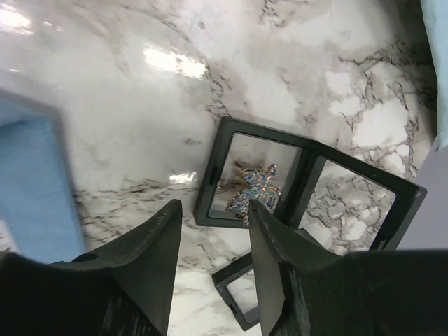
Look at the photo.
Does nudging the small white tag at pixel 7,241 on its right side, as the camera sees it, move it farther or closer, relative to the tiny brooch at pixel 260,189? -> Farther.
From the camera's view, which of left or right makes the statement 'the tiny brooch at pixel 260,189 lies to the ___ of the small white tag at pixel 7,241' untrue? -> Left.
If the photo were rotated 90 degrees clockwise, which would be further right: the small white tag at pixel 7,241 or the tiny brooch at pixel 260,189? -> The tiny brooch.
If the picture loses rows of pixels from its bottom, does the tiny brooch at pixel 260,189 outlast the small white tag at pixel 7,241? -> Yes.
